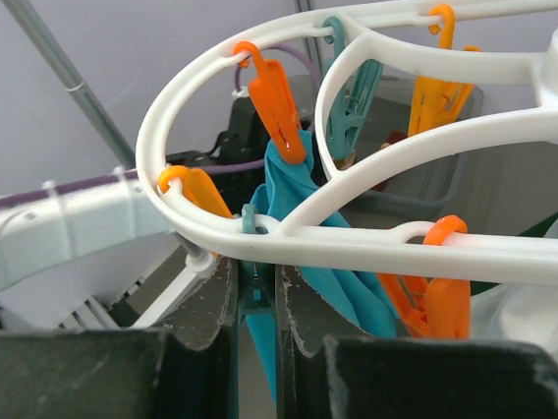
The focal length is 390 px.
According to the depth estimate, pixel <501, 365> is 1.3 inches from the camera.
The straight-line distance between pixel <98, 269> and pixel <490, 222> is 28.2 inches.
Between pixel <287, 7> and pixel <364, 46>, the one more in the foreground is pixel <364, 46>.
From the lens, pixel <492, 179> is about 27.2 inches away.
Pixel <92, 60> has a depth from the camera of 23.0 inches.
